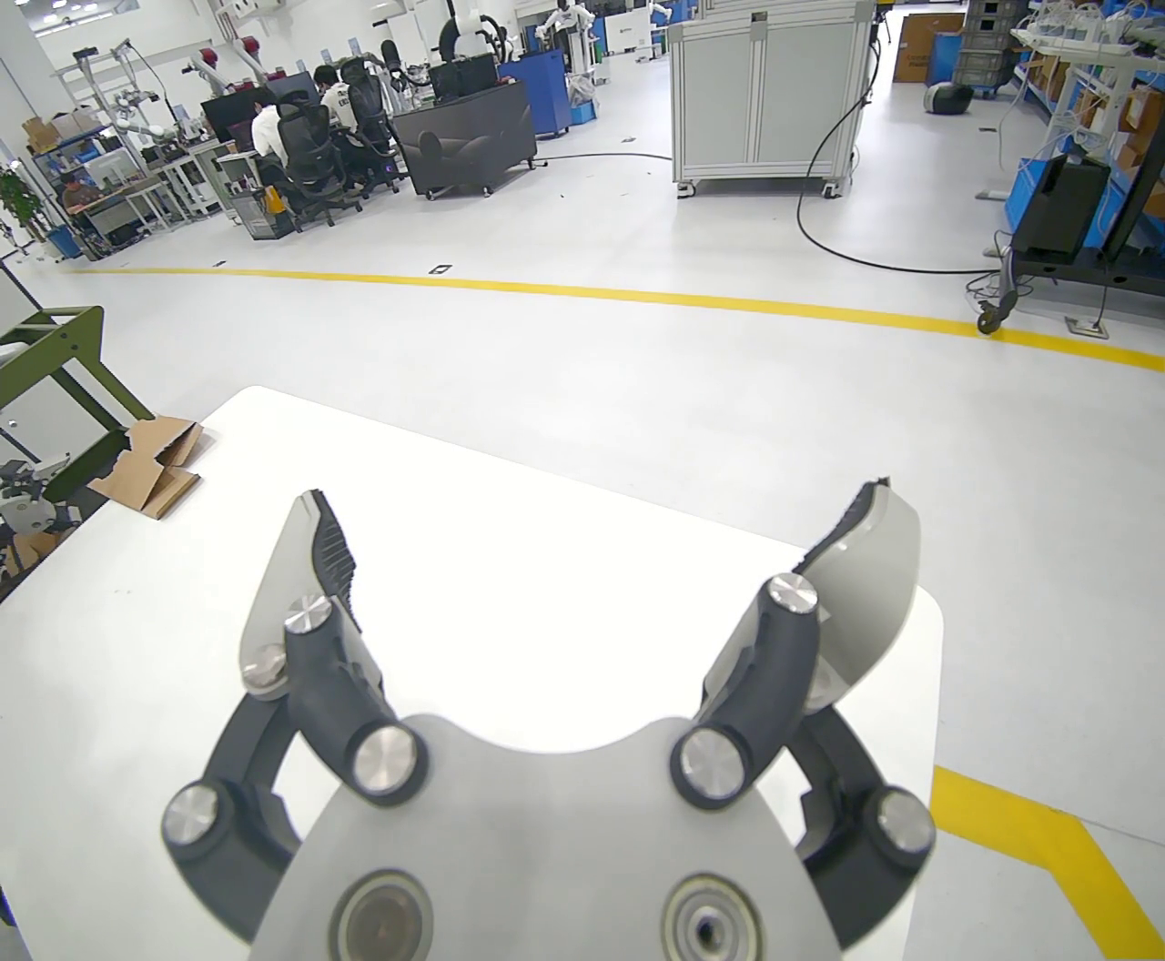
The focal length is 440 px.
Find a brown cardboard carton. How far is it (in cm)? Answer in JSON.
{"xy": [147, 479], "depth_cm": 58.6}
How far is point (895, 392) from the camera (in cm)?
128.3
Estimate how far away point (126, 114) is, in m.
2.450
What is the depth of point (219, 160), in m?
2.228
